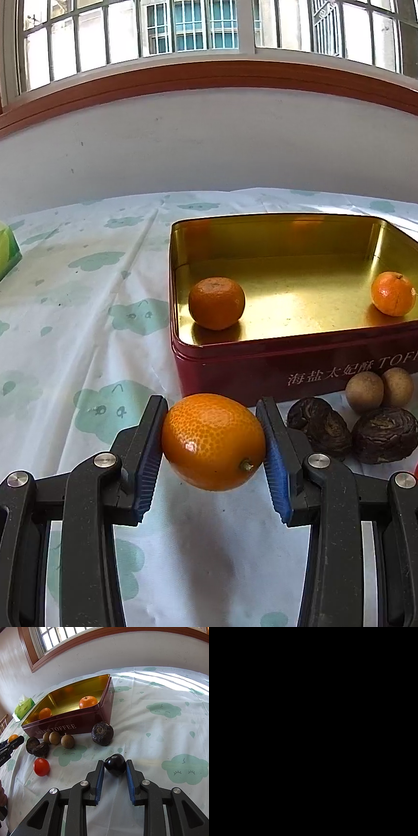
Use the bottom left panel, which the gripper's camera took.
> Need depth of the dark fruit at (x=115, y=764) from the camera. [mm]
Maybe 106 mm.
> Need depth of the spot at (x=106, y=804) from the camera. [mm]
Maybe 96 mm.
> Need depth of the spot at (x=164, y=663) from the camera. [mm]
Maybe 433 mm.
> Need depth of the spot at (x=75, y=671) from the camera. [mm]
Maybe 659 mm.
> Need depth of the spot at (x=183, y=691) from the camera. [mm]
Maybe 208 mm.
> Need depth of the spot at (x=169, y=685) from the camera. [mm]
Maybe 241 mm.
